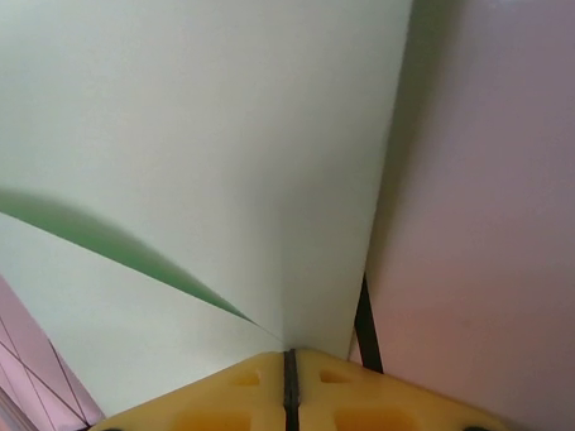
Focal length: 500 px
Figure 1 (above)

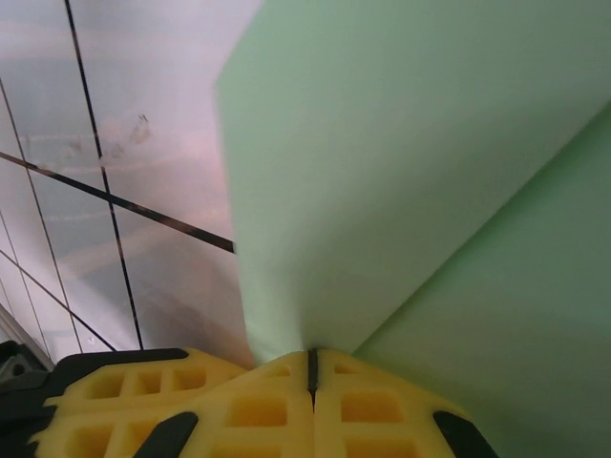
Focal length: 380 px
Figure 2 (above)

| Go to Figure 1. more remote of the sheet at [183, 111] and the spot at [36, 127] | the spot at [36, 127] |
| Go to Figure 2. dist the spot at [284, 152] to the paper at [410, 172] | 3.1cm |
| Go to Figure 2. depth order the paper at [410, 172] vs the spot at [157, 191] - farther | the spot at [157, 191] |
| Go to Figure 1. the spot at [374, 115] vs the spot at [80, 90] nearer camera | the spot at [374, 115] |
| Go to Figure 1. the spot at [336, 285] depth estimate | 7.6cm |
